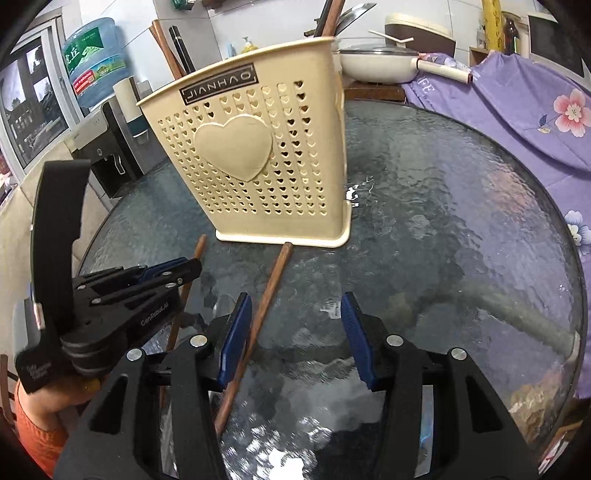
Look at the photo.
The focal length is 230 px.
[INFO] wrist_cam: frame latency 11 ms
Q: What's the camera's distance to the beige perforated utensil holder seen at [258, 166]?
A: 14.4cm
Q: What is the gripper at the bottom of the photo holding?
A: Nothing, its jaws are open
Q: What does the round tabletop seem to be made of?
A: It seems to be made of textured glass.
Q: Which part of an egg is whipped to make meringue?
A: The egg white
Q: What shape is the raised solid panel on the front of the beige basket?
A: A heart
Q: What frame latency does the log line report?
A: The log line reports a frame latency of 11 ms.
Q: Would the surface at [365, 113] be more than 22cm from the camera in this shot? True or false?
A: True
